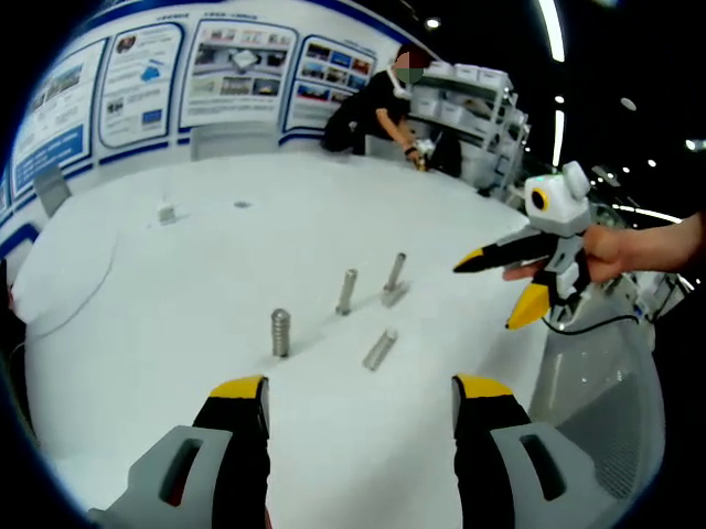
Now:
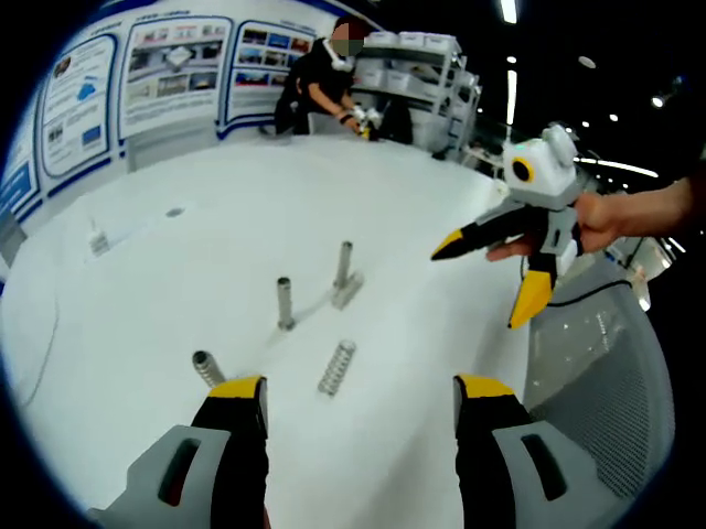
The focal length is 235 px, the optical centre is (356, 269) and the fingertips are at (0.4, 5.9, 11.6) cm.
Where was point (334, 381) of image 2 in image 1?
[376, 360]
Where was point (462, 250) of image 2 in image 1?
[481, 267]
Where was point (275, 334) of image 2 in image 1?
[332, 316]
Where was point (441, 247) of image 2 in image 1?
[463, 261]
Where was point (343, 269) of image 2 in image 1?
[394, 276]
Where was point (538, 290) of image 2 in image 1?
[535, 299]
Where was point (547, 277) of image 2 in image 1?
[545, 290]
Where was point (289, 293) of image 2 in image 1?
[353, 283]
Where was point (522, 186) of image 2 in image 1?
[538, 214]
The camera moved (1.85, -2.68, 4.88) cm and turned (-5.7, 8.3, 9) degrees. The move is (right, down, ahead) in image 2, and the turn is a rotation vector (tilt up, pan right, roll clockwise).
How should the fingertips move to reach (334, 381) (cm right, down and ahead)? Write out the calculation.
Match in image 1: (376, 360)
Lens distortion: too large to triangulate
Depth by eye ≈ 17.6 cm
Right of the camera ≈ -1.9 cm
Down from the camera ≈ 9.2 cm
Offset = (right, down, depth) - fingertips = (-1.9, 9.2, 17.6) - (0.4, 5.9, 11.6) = (-2.3, 3.3, 6.0) cm
If I closed now, would that point be between the fingertips? no
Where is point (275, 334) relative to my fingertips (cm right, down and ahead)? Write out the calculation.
Match in image 1: (332, 316)
Lens distortion: too large to triangulate
Depth by eye ≈ 20.4 cm
Right of the camera ≈ -7.6 cm
Down from the camera ≈ 6.1 cm
Offset = (right, down, depth) - fingertips = (-7.6, 6.1, 20.4) - (0.4, 5.9, 11.6) = (-8.0, 0.2, 8.8) cm
If I closed now, would that point be between the fingertips? no
